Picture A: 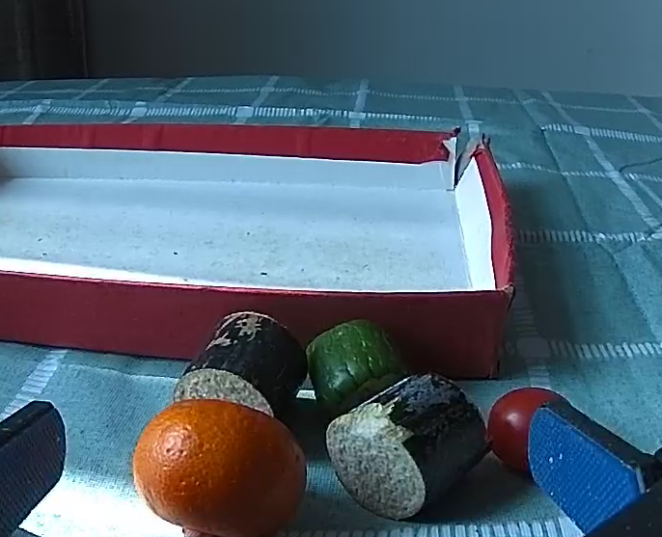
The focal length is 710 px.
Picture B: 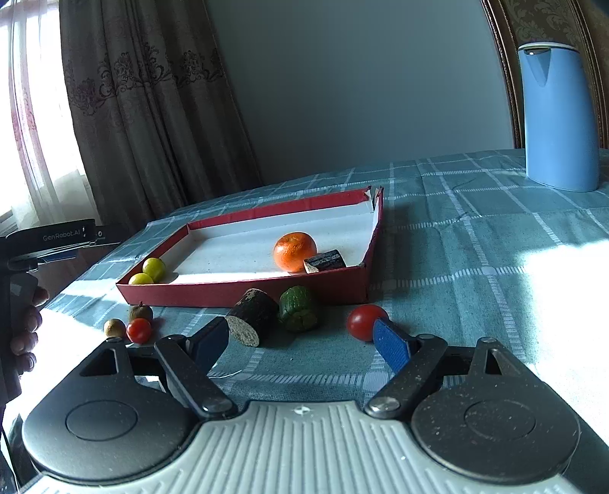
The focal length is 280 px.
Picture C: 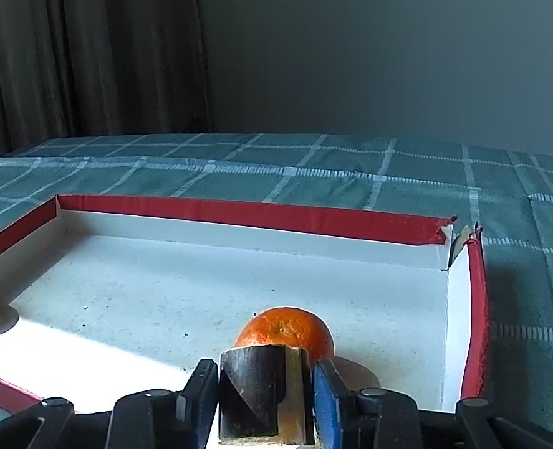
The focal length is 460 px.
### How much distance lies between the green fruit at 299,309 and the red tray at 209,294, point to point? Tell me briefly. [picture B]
Somewhere around 10.5 centimeters.

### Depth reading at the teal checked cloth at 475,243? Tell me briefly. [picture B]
Its depth is about 24.0 centimeters.

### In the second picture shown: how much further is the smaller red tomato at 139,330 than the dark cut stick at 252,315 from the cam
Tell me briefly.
Something like 4.0 centimeters.

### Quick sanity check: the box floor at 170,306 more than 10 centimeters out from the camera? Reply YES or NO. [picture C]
YES

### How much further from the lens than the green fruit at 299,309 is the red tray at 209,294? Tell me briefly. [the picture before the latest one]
Just about 5.9 centimeters.

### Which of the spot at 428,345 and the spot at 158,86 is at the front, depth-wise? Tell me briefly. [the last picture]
The spot at 428,345.

